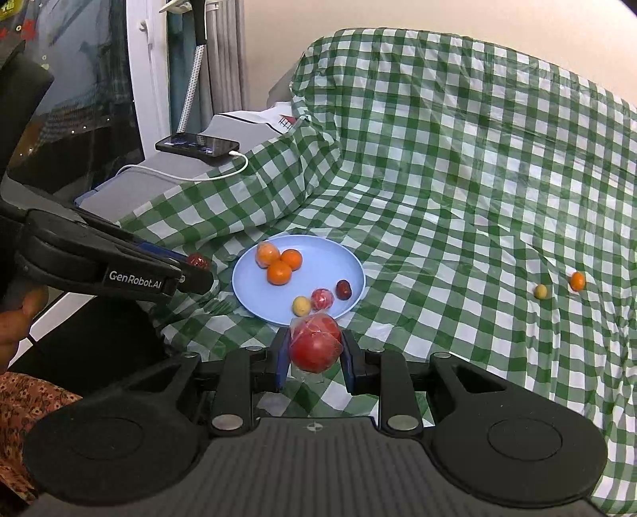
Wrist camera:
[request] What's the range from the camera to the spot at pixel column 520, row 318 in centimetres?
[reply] 40.6
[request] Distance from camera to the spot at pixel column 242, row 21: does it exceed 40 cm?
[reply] yes
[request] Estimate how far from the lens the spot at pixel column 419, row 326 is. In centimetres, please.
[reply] 40.5
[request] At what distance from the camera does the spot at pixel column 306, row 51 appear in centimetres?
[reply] 70.9
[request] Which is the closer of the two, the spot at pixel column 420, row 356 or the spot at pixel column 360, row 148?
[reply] spot at pixel column 420, row 356
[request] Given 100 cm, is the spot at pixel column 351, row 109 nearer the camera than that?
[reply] yes
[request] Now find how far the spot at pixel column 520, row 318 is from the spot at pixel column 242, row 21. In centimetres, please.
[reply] 128.4
